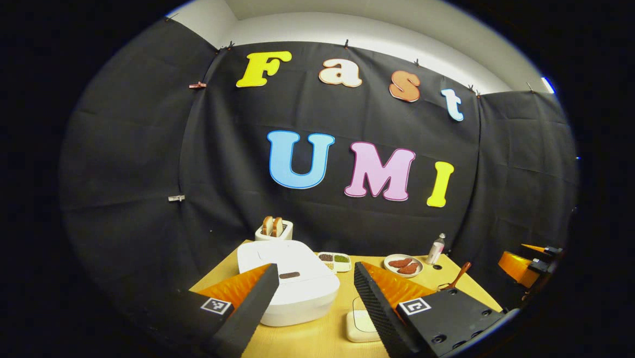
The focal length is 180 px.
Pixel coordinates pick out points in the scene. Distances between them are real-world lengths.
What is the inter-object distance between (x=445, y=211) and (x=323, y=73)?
114.5cm

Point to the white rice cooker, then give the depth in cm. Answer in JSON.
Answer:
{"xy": [291, 283], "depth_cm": 32.6}

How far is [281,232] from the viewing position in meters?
0.730

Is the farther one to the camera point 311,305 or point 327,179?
point 327,179

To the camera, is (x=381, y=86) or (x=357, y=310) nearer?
(x=357, y=310)

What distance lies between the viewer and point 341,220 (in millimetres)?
878

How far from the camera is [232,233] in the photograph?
35.17 inches

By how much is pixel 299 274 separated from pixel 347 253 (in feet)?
1.982

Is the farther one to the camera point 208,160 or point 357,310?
point 208,160

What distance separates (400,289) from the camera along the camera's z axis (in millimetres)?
81

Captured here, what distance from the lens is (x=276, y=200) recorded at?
0.883 metres

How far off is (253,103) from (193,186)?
0.628 meters

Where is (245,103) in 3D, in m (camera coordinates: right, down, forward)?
(-0.402, -0.487, 0.839)

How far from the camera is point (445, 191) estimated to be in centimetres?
81.3

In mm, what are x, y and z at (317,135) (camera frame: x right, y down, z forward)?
(2, -244, 846)

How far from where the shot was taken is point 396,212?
2.802 feet

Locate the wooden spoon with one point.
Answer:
(460, 274)

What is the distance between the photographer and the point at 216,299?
6.0 centimetres

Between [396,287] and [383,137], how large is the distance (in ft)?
2.792
